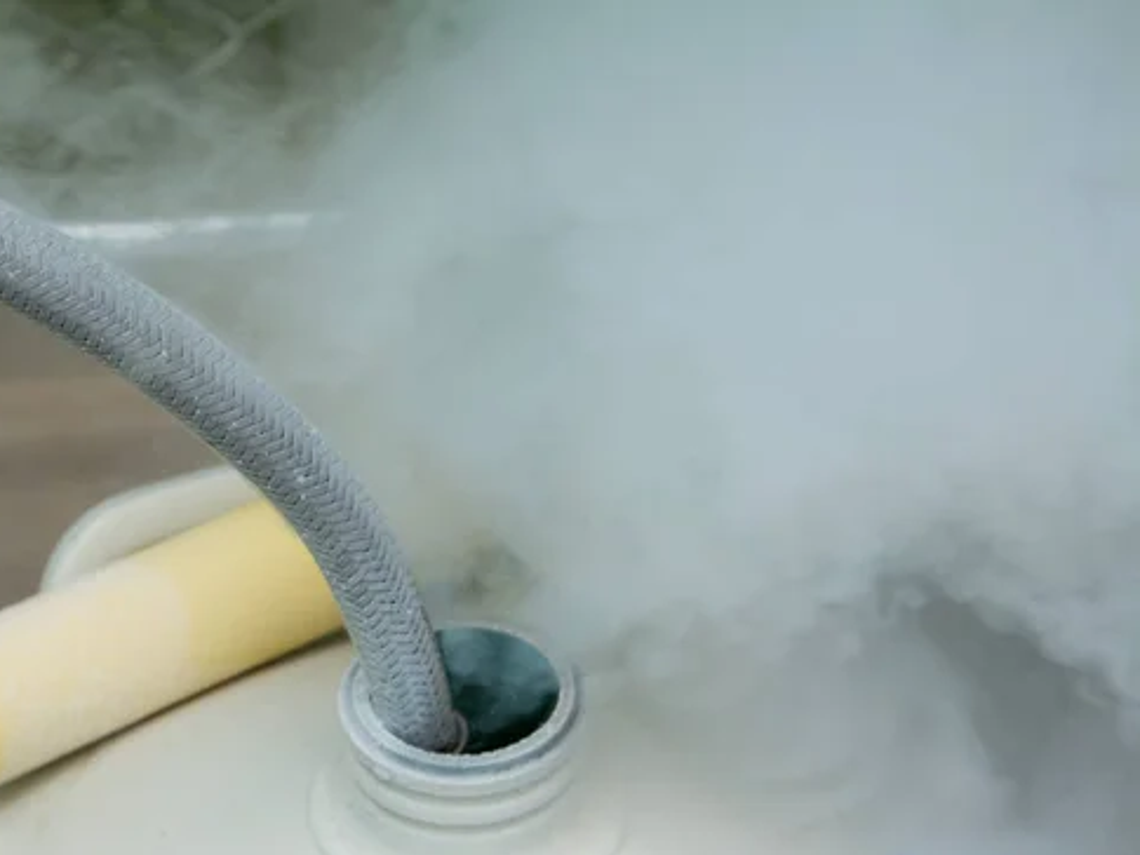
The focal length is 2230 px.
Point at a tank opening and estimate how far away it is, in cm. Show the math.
Location: (497, 687)
Endpoints: (461, 628), (530, 736)
Apparent size = √((530 - 461)² + (736 - 628)²) = 128 px
Real size ≈ 3.2 cm
Distance = focal length × real size / apparent size = 2230 × 3.2 / 128 = 55.8 cm
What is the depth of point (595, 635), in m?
0.577
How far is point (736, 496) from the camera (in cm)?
54.7
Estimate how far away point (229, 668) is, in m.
0.603
